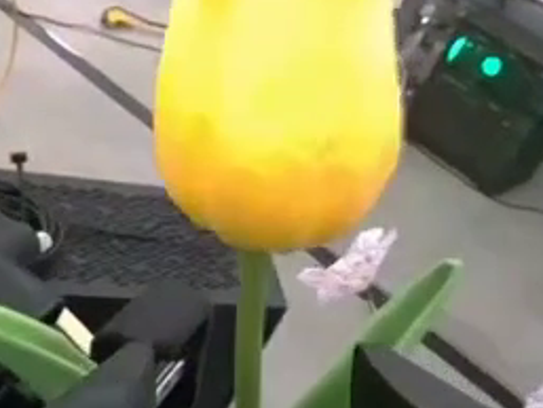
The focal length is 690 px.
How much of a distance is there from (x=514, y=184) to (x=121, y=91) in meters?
1.53

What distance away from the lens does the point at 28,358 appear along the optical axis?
110mm

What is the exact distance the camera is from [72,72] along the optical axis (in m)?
2.36

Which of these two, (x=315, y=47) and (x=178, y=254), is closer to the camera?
(x=315, y=47)

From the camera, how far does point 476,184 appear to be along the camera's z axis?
2.71 metres

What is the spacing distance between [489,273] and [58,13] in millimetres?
1821

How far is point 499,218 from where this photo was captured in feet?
8.43

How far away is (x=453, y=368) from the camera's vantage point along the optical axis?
6.253 feet

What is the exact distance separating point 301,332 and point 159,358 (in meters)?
1.62

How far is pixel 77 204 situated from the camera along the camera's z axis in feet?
3.28

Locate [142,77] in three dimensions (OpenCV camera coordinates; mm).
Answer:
(-469, -454, 2473)

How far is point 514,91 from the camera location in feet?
8.37

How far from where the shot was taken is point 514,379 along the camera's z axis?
1.95m

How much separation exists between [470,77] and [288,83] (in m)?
2.67

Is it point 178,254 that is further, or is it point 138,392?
point 178,254

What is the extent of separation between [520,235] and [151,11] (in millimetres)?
1682

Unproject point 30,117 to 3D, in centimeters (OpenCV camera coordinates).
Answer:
(-75.6, -27.2, 209.9)

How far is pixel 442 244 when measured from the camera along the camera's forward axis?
233.3 cm

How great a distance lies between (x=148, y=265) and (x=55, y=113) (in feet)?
4.46

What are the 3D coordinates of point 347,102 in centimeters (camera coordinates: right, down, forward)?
(0.9, -1.2, 8.6)
